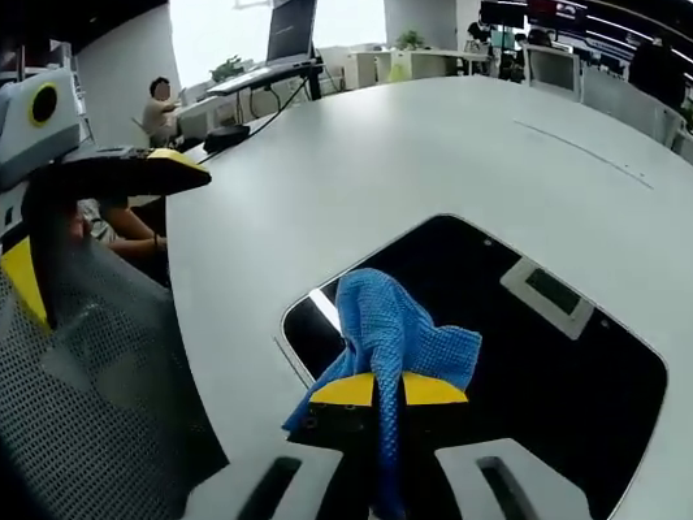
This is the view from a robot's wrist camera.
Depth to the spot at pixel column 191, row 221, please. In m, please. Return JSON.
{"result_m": 0.280}
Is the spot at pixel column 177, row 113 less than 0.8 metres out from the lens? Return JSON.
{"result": false}
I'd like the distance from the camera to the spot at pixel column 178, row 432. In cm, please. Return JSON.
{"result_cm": 12.6}
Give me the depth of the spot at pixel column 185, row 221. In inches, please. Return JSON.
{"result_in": 11.1}
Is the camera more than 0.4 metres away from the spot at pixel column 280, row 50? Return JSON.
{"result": true}
